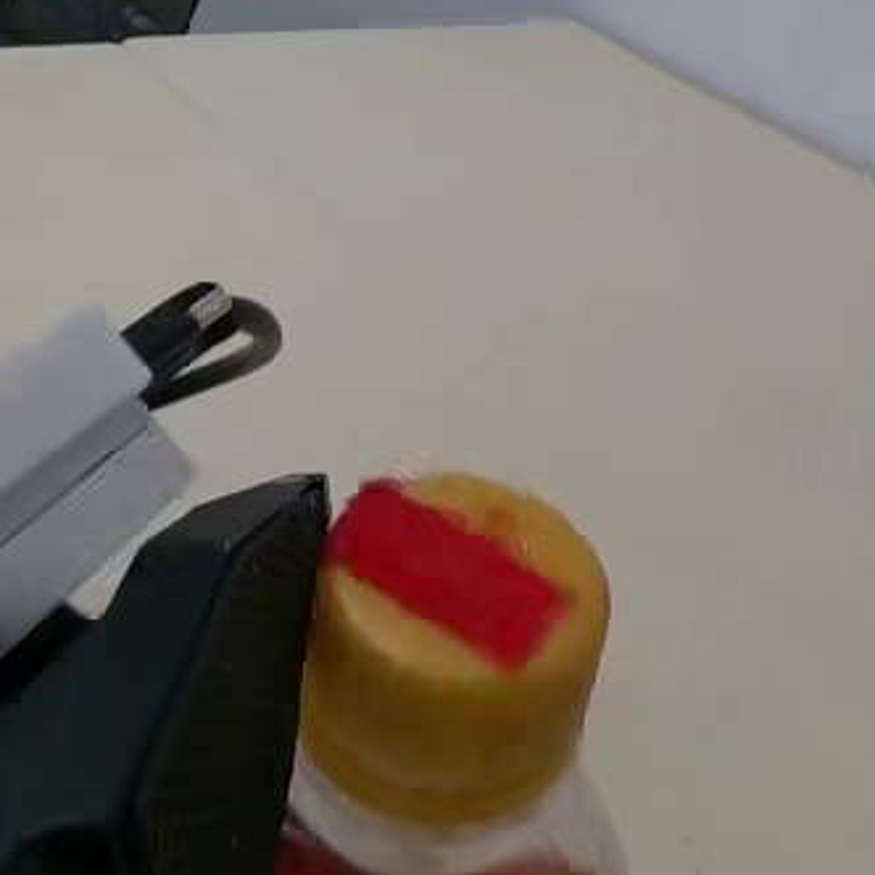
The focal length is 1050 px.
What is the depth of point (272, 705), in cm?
8.1
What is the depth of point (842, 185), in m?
0.708
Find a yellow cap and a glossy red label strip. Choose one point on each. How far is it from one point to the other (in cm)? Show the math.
Yellow cap: at (436, 736), depth ~ 9.1 cm
Glossy red label strip: at (449, 573), depth ~ 9.6 cm
Difference in the image plane ~ 1.4 cm
Depth difference = 9.6 - 9.1 = 0.5 cm
Distance = sqrt(difference in the image plane**2 + depth difference**2) = sqrt(1.4**2 + 0.5**2) = 1.5 cm
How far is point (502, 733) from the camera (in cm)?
9.2
